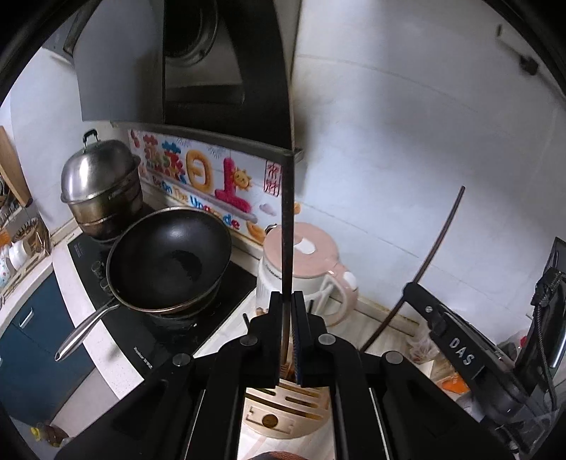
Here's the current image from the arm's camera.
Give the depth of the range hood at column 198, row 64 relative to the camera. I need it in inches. Around 10.1 inches.
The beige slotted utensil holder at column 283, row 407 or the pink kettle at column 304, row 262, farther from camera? The pink kettle.
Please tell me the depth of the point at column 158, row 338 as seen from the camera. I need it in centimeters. Around 40.9 centimeters.
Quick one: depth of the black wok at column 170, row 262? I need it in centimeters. Around 50.8 centimeters.
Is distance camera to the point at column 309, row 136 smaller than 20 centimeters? Nope.
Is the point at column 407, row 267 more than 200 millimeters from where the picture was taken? Yep.
